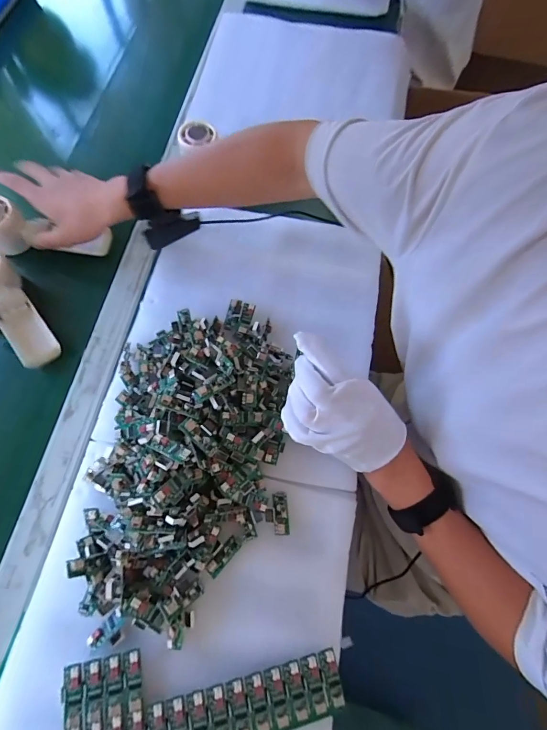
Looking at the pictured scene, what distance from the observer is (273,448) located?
35.6cm

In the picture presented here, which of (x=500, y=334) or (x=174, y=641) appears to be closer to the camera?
(x=500, y=334)

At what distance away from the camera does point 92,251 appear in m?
0.470

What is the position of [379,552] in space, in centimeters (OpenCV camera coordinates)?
(15.4, 27.4, 52.2)

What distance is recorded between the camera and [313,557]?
0.336 metres

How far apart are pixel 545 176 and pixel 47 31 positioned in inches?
64.26

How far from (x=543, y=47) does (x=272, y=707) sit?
1615 mm

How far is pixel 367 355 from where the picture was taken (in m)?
0.403

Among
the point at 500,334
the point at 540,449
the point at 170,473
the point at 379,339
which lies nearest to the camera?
the point at 540,449

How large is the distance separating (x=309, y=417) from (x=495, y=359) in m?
0.144

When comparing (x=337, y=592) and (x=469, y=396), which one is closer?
(x=469, y=396)

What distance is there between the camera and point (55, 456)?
0.397 metres

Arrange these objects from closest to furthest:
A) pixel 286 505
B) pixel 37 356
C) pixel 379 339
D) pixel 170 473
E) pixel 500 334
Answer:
1. pixel 500 334
2. pixel 170 473
3. pixel 286 505
4. pixel 37 356
5. pixel 379 339

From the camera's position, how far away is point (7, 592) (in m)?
0.348

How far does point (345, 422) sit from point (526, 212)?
186 millimetres

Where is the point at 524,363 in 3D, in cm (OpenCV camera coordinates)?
(16.2, -0.1, 23.1)

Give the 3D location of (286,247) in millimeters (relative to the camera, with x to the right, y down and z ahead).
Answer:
(16, -146, 443)

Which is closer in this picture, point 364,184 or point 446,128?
point 446,128

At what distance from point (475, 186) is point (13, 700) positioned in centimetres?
51.9

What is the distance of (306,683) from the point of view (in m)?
0.300

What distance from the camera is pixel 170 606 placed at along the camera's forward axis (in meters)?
0.301

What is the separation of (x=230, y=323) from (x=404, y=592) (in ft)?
1.474

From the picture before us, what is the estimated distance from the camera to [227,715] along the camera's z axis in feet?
0.939
